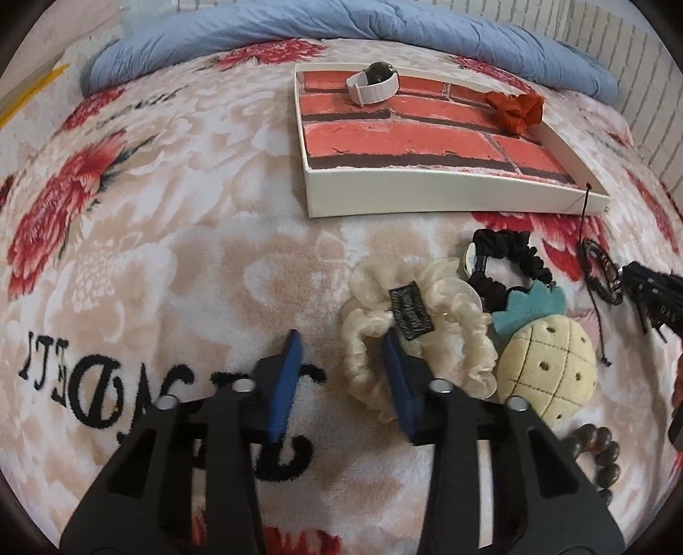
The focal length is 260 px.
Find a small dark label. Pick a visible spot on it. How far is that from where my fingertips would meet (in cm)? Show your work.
Where the fingertips would meet: at (340, 340), depth ~ 13.1 cm
Small dark label: at (411, 316), depth ~ 11.7 cm
Ahead = object depth - fingertip depth = 11.7 - 13.1 = -1.4 cm
Right of the fingertips ~ 3.3 cm
Down from the fingertips ~ -1.4 cm
Total distance = sqrt(ahead**2 + right**2 + down**2) = sqrt((-1.4)**2 + 3.3**2 + (-1.4)**2) = 3.8 cm
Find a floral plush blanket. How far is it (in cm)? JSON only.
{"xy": [162, 259], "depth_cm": 13.8}
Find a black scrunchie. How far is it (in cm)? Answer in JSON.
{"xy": [503, 243], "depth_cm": 14.4}
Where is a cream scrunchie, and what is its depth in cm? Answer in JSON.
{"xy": [453, 305], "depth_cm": 11.1}
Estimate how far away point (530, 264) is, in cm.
13.9
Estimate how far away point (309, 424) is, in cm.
10.2
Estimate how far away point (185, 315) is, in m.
0.121
